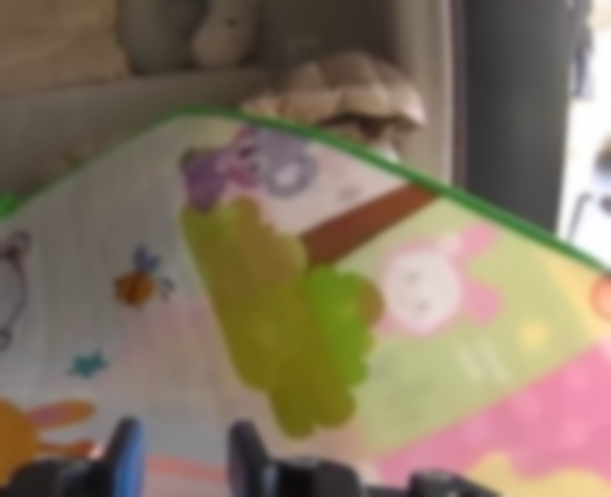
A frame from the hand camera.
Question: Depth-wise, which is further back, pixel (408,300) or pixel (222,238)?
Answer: pixel (222,238)

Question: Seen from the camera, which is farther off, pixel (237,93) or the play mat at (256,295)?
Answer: pixel (237,93)

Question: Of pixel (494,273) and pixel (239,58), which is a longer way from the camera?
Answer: pixel (239,58)

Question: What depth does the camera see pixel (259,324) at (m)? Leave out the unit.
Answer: 0.550

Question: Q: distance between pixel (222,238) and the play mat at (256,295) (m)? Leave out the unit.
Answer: 0.075

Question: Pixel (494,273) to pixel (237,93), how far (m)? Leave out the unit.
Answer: 0.886

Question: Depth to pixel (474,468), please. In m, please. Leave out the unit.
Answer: 0.403

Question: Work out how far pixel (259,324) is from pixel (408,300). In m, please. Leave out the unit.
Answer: 0.138

